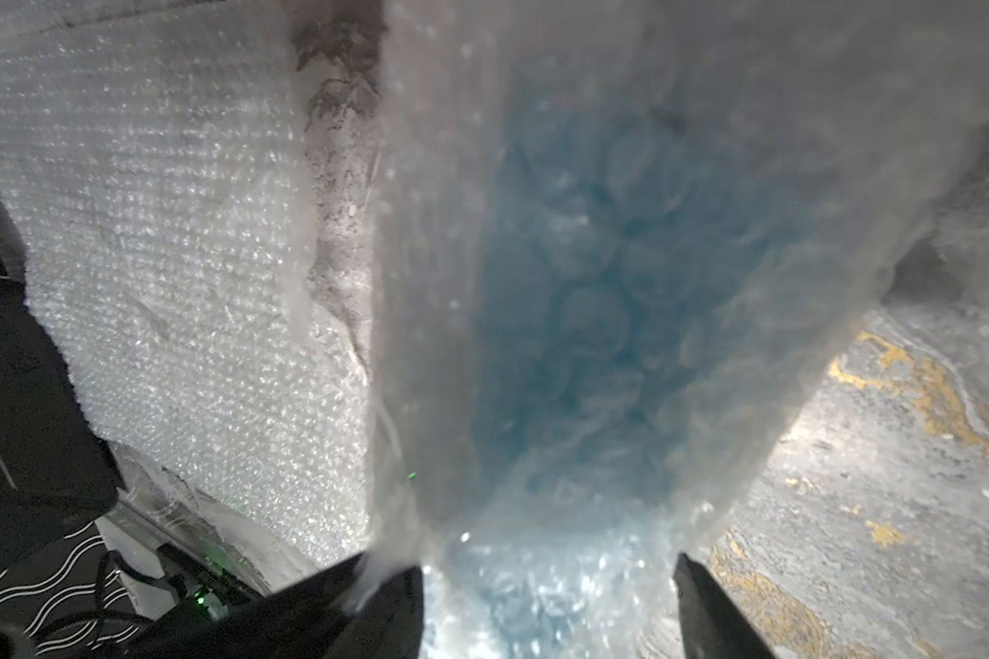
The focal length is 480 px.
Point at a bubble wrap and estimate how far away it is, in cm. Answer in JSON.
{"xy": [136, 122], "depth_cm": 24.5}
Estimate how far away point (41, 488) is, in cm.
43.3
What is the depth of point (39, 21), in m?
0.261
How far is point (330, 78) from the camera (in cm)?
18.1
